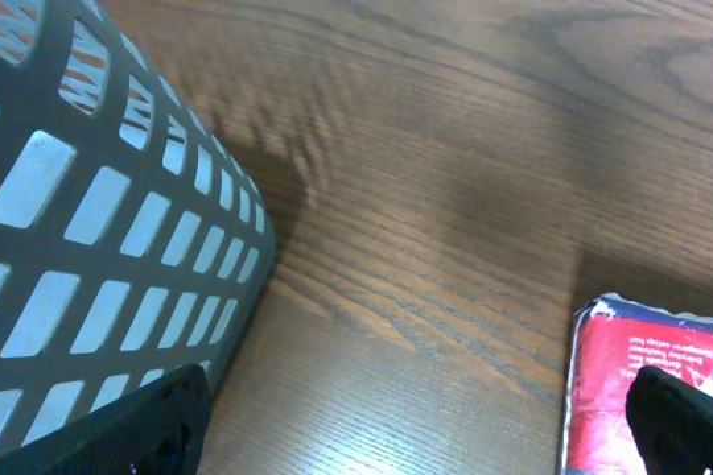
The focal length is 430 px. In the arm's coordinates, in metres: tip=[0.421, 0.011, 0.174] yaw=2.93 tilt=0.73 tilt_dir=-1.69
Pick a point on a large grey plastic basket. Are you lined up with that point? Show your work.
Large grey plastic basket: pixel (134, 232)
Spot straight below the gripper: (438, 368)
Gap right in the image ≈ -0.103 m
Gap up in the image ≈ 0.047 m
Image right, in the arm's axes = (cos(yaw), sin(yaw)) = (cos(2.93), sin(2.93)) = (-0.978, 0.210)
Image up, in the arm's axes = (-sin(yaw), cos(yaw)) = (-0.210, -0.978)
Move = gap right · image right + gap up · image up = -0.103 · (-0.978, 0.210) + 0.047 · (-0.210, -0.978) = (0.091, -0.068) m
New position = tip + move = (0.421, 0.011) + (0.091, -0.068) = (0.512, -0.057) m
Length of the move = √(0.091² + (-0.068)²) = 0.114 m
Lined up (within 0.02 m)? 0.114 ≥ 0.02, so no
